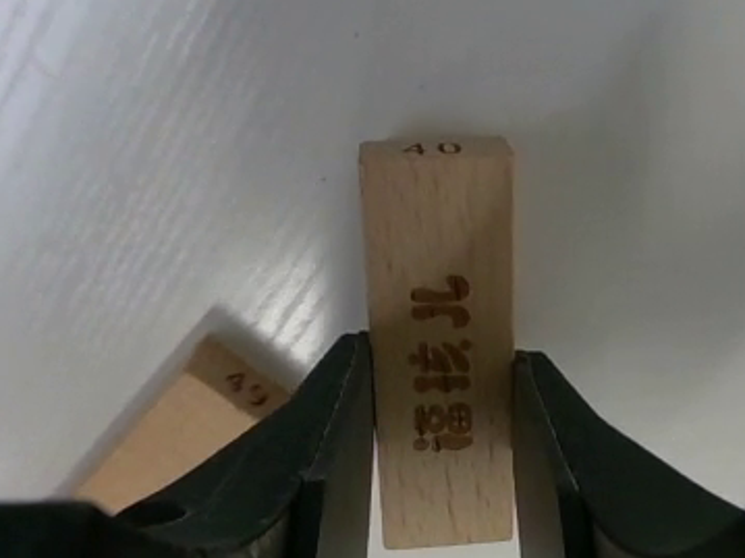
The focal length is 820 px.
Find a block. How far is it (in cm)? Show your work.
Pixel: (436, 196)
Opposite edges: (373, 344), (514, 339)
Apparent size = sqrt((514 - 373)**2 + (344 - 339)**2) = 141 px
True size ~ 2.4 cm
Depth = focal length * true size / apparent size = 820 * 2.4 / 141 = 14.0 cm
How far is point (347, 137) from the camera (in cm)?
14.1
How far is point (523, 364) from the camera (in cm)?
13.4
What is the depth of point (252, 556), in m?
0.060
